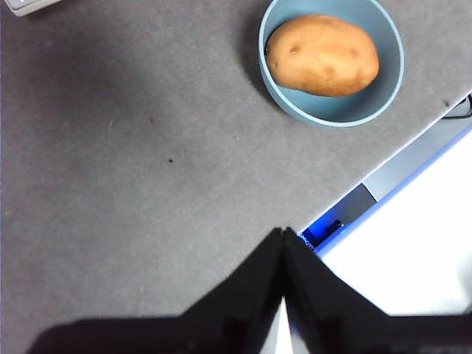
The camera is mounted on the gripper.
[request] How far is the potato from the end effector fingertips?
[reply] 21 cm
